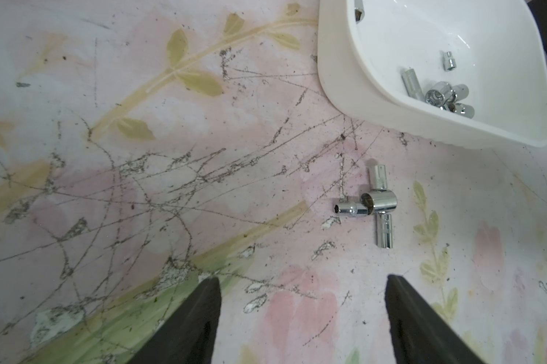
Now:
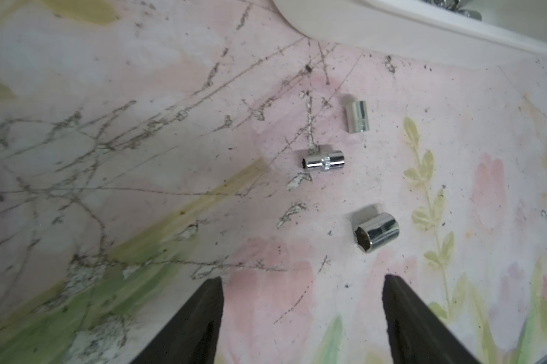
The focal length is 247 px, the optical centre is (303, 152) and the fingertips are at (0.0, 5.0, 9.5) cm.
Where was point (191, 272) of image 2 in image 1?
[245, 286]
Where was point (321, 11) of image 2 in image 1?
[355, 97]
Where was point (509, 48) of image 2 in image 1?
[493, 138]
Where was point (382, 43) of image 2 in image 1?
[397, 124]
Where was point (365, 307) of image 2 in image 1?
[379, 347]
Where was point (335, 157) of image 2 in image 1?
[360, 207]
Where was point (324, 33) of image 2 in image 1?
[356, 112]
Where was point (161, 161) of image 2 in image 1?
[236, 194]
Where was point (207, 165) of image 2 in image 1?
[266, 201]
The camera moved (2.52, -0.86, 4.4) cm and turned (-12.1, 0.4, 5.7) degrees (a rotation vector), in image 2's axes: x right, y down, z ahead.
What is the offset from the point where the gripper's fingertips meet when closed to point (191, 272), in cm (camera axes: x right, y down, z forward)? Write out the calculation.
In image 1: (245, 286)
Lens distortion: small
Corrected for the turn = (245, 286) rotated by (12.1, -0.4, -5.7) degrees = (258, 229)
Shift in x = 258 - 191 = 67 px
Pixels from centre = 258 - 303 = -45 px
Depth = (focal length * move right - pixels from centre * move ahead) / shift = (247 * 2.52 - (-45) * 4.4) / 67 = (622.44 - (-198)) / 67 = 820.44 / 67 = 12.2 cm
Right of the camera: about -5.5 cm
Down from the camera: about 5.6 cm
From the fingertips = (right, down, depth) - fingertips = (-5.5, 5.6, 12.2) - (0.0, 5.0, 9.5) = (-5.5, 0.6, 2.7) cm
Would the fingertips close on that exact spot? no
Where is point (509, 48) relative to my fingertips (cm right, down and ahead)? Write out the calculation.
In image 1: (493, 138)
Lens distortion: small, but non-square pixels can throw off triangulation
Depth: about 15.0 cm
Right of the camera: about 12.6 cm
Down from the camera: about -6.0 cm
From the fingertips = (right, down, depth) - fingertips = (12.6, -6.0, 15.0) - (0.0, 5.0, 9.5) = (12.6, -11.0, 5.5) cm
Would the fingertips close on that exact spot? no
